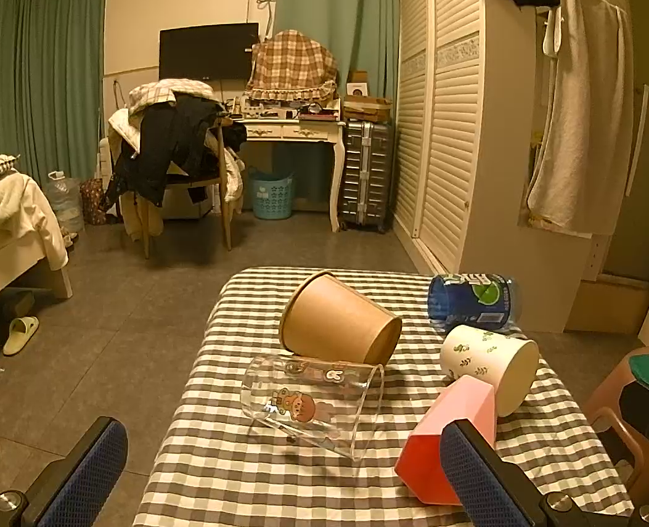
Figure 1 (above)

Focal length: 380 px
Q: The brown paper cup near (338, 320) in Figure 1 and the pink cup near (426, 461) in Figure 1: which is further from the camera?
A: The brown paper cup.
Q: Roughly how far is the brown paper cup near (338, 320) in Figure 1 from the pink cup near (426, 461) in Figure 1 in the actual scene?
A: I'd say 14.5 cm.
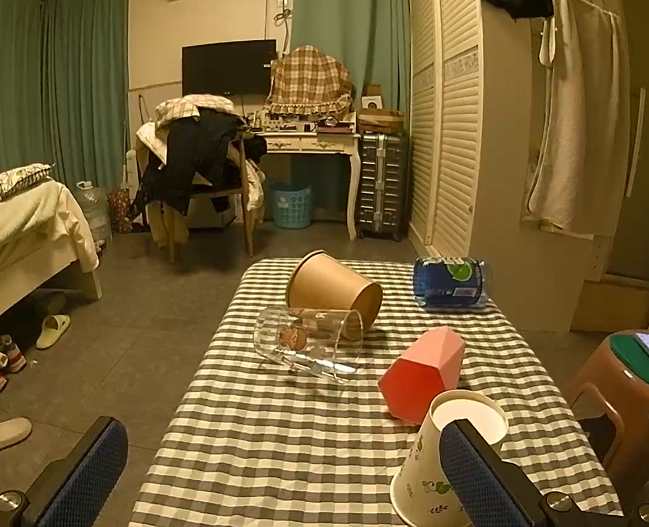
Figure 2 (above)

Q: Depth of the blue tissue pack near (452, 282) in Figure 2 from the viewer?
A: 51.1 cm from the camera.
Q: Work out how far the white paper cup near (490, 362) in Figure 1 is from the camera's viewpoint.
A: Approximately 29.4 cm.
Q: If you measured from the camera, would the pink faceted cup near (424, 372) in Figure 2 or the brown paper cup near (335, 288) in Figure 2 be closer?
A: The pink faceted cup is nearer the lens.
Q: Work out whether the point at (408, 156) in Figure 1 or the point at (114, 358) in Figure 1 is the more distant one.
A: That's the point at (408, 156) in Figure 1.
